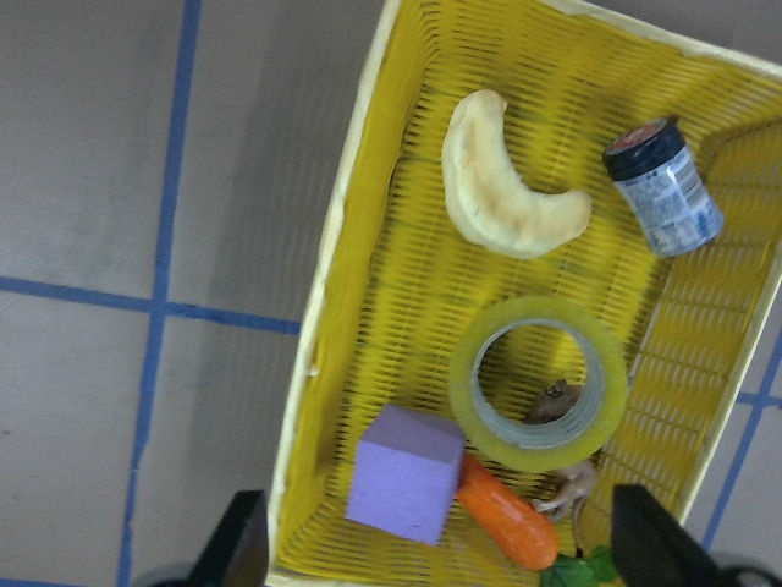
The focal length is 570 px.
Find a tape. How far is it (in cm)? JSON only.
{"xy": [566, 440], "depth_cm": 35.5}
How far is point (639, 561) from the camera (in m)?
0.129
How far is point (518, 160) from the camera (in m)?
0.381
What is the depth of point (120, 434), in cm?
40.8
